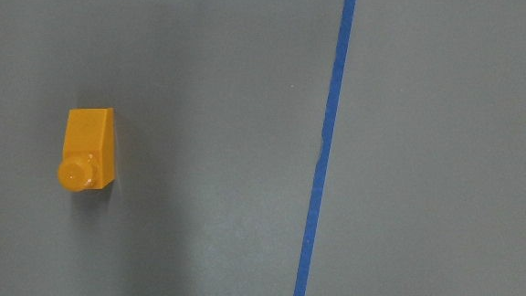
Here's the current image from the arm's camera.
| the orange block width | 1.6 inches |
